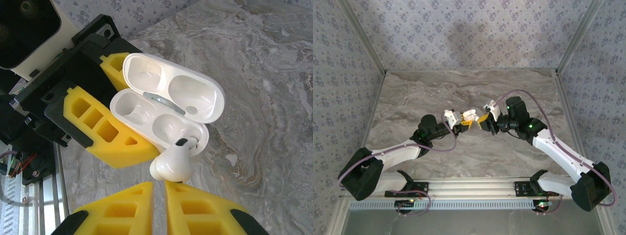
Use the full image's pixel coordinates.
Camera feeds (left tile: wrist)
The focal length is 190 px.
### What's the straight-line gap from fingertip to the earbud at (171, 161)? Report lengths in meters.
0.020

